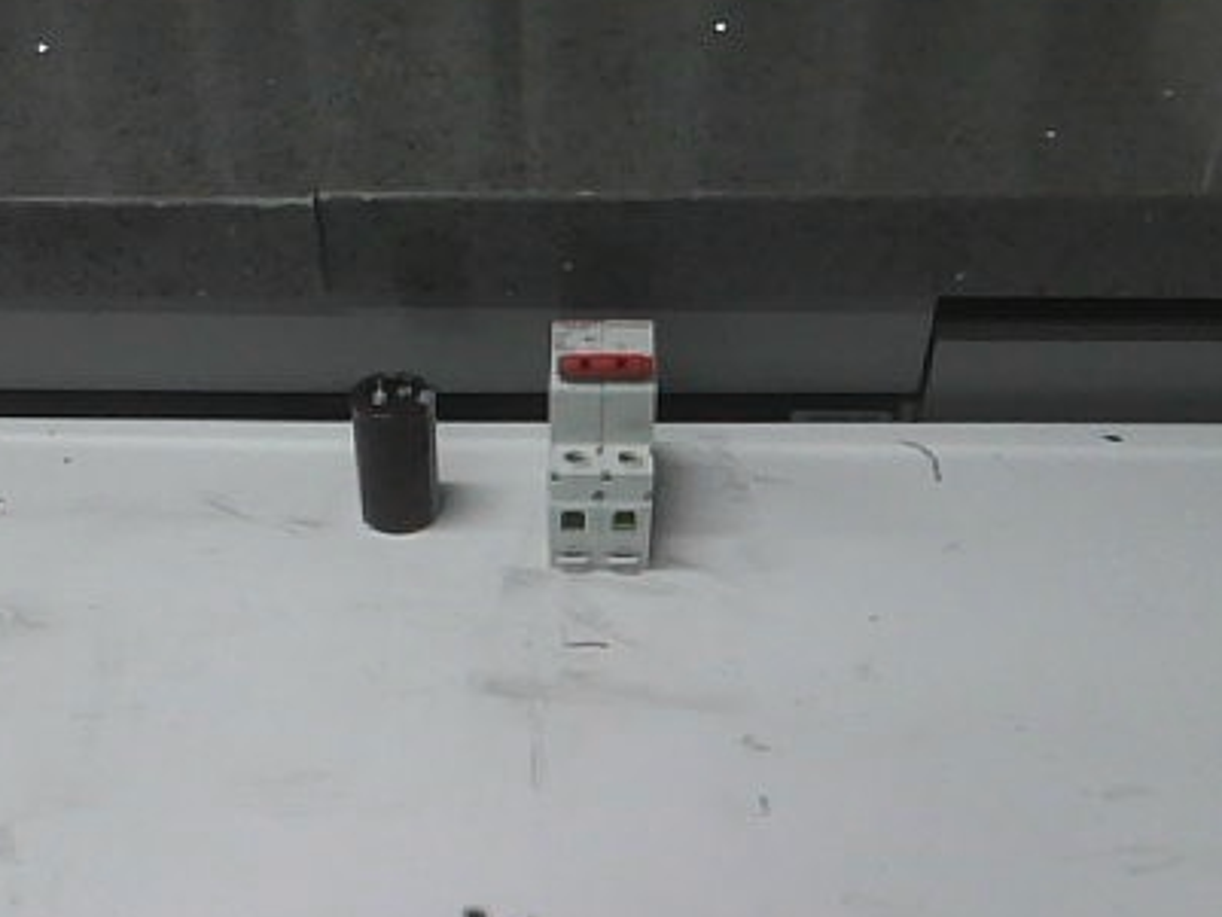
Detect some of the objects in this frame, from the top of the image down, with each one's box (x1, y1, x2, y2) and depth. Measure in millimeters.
white circuit breaker: [549, 320, 658, 573], 490 mm
black cylinder: [350, 375, 439, 533], 517 mm

